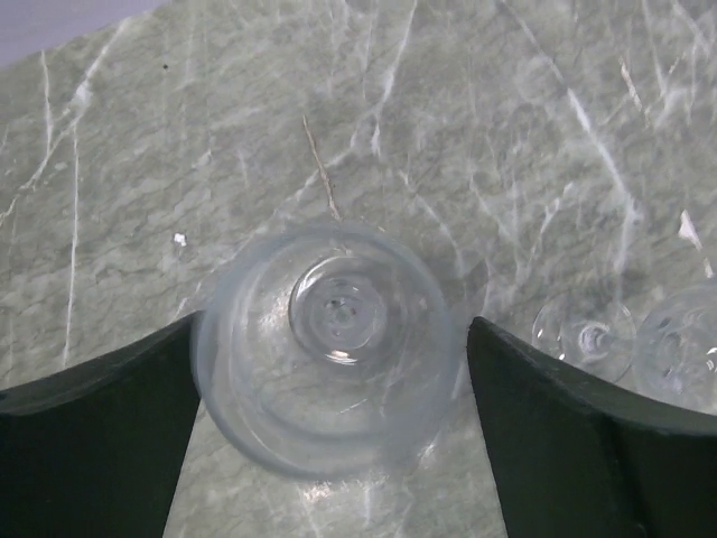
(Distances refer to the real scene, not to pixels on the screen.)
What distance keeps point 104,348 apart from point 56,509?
265mm

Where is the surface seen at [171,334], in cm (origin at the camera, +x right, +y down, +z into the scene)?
(-5.1, 1.7, 12.1)

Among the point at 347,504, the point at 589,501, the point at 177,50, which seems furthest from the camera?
the point at 177,50

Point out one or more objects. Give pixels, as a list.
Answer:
- upright clear wine glass [337, 348]

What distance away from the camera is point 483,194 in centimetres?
30.4

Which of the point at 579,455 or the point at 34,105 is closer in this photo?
the point at 579,455

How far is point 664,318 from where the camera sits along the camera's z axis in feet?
0.967

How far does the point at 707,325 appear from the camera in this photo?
11.56 inches

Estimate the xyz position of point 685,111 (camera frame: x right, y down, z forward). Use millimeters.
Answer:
(228, -111, 301)

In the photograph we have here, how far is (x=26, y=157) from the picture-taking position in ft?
1.040

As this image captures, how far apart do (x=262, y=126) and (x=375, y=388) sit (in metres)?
0.200

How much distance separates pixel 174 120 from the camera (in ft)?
1.031

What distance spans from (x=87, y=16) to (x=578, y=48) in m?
0.351

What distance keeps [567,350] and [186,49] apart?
343mm

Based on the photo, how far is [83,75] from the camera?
31.8cm

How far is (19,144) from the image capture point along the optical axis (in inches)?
12.50

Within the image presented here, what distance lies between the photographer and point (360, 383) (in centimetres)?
29.7

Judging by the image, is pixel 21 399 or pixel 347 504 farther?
pixel 347 504
